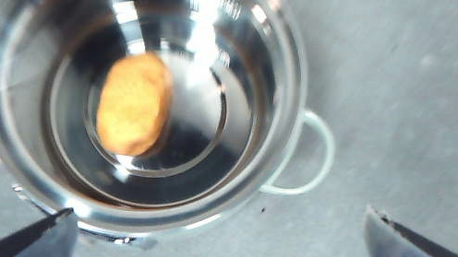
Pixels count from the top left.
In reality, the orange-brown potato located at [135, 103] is 5.6 centimetres wide.
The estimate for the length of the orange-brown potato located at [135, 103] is 8.6 centimetres.
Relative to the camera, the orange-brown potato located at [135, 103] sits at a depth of 32.8 centimetres.
